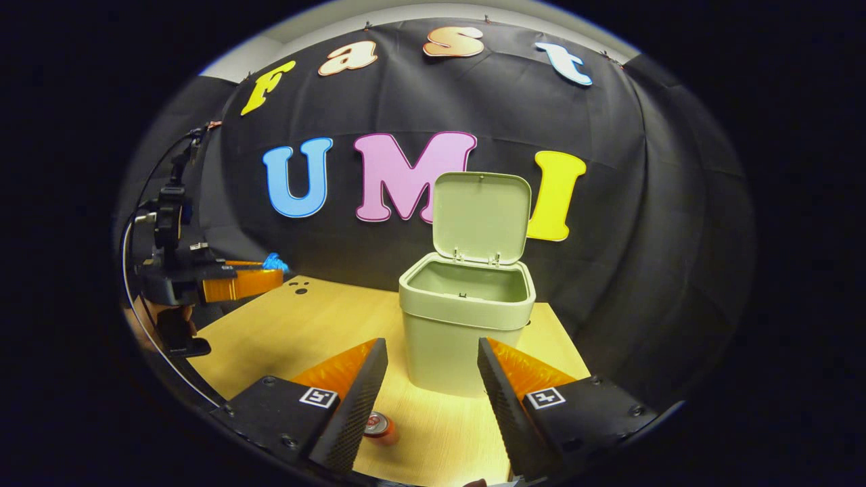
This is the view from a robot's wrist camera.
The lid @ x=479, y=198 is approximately 19.8 centimetres in width.
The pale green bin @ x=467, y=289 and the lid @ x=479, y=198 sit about 23.8 centimetres from each other.
